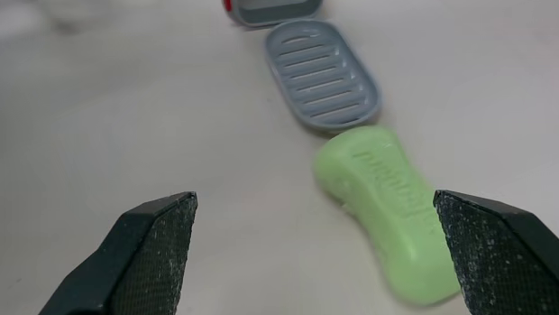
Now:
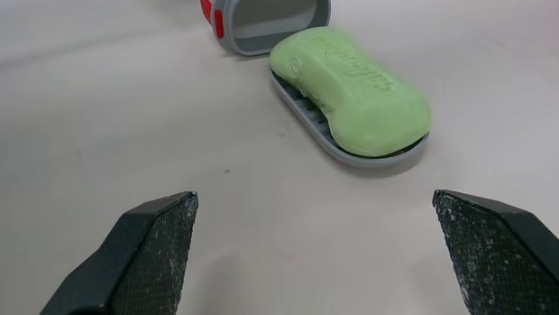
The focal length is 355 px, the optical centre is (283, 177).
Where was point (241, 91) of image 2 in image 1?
[240, 56]
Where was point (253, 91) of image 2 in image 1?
[251, 57]
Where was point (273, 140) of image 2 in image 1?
[259, 100]
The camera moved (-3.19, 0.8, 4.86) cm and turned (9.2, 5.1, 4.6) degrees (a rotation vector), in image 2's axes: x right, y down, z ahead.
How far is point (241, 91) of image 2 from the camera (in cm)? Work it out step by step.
Match in image 1: (240, 56)
Lens distortion: small
With the camera's turn undone = (240, 56) rotated by (-9.2, -5.1, -4.6) degrees = (203, 120)
Shift in x = 203 - 241 = -38 px
Pixels from centre = 203 - 283 = -80 px
Depth = (focal length · move right - pixels from centre · move ahead) / shift = (355 · (-3.19) - (-80) · 4.86) / (-38) = (-1132.45 - (-388.8)) / (-38) = -743.65 / (-38) = 19.6 cm
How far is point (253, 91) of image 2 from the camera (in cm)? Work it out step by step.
Match in image 1: (251, 57)
Lens distortion: small
With the camera's turn undone = (251, 57) rotated by (-9.2, -5.1, -4.6) degrees = (214, 121)
Shift in x = 214 - 253 = -39 px
Pixels from centre = 214 - 283 = -69 px
Depth = (focal length · move right - pixels from centre · move ahead) / shift = (355 · (-3.19) - (-69) · 4.86) / (-39) = (-1132.45 - (-335.34)) / (-39) = -797.11 / (-39) = 20.4 cm
